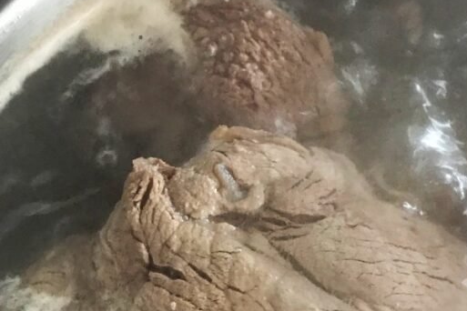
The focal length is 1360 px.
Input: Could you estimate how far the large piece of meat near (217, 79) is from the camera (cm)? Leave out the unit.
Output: 54.5
